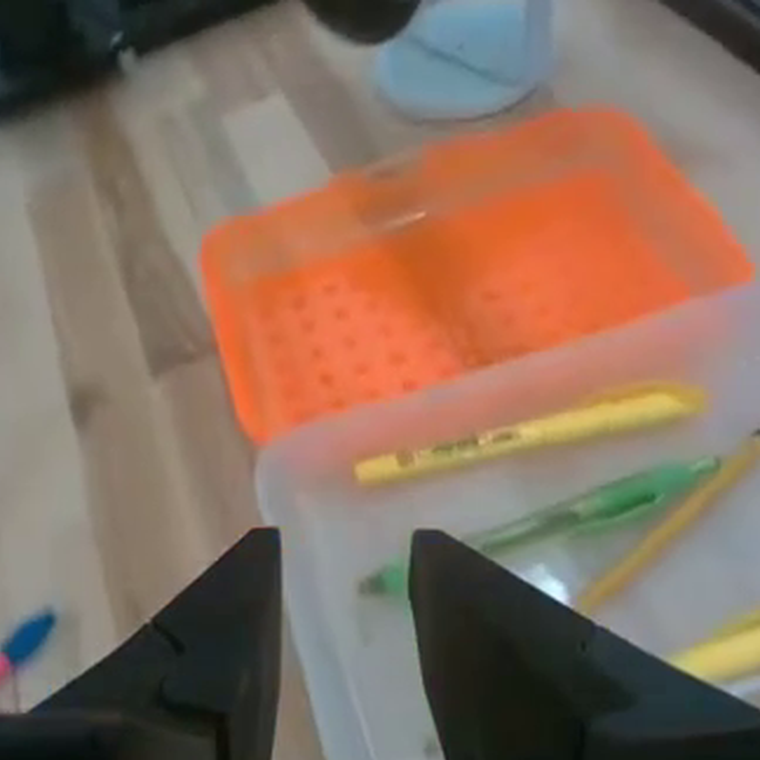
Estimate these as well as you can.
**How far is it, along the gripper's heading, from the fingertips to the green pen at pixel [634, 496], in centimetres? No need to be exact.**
Estimated 16 cm.

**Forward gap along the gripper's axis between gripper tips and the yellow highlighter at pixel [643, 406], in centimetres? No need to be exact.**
I'd say 18 cm.

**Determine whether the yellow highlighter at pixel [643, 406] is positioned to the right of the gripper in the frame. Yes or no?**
yes

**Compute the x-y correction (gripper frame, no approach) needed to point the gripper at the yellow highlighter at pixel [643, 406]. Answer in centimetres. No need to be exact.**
Shift 13 cm right and 4 cm down.

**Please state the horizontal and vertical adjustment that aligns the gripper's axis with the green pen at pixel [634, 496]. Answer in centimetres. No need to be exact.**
It's 12 cm right and 7 cm down.

